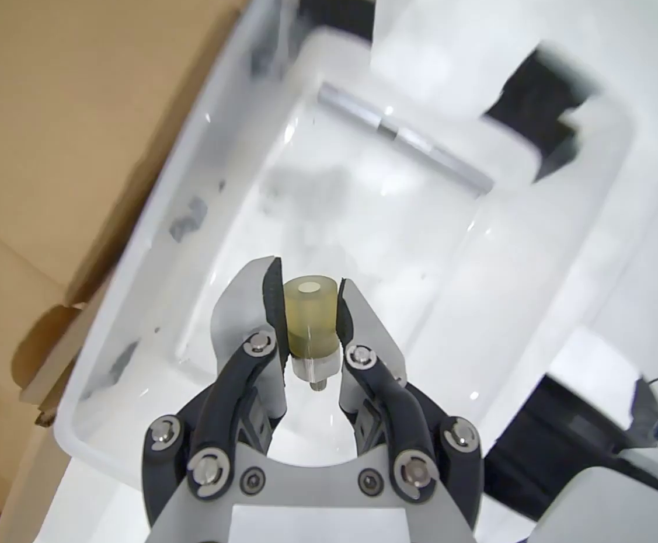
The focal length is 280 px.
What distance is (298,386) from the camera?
0.757 ft

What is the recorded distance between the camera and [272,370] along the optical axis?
0.084 metres

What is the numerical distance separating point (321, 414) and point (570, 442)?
61.3cm

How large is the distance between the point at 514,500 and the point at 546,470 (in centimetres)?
8.7

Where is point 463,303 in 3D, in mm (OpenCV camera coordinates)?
(113, 27, 239)

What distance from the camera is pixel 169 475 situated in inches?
2.29

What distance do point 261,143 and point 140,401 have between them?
20.8 cm

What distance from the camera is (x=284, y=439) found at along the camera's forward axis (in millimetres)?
228

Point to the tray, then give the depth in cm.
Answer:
[143, 247], 13.3 cm

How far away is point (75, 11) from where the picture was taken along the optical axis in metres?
0.153

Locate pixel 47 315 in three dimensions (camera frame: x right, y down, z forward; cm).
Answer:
(-16.3, 2.5, 14.4)

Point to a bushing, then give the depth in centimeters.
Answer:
(310, 323), 10.7 centimeters

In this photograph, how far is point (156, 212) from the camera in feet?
0.432

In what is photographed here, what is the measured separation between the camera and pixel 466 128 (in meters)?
0.230

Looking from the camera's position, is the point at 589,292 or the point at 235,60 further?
the point at 589,292

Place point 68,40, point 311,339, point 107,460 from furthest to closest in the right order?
point 68,40 > point 107,460 > point 311,339

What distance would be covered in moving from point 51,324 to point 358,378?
17.9 cm

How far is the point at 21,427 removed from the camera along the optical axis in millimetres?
149

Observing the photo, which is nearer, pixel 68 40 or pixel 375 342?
pixel 375 342
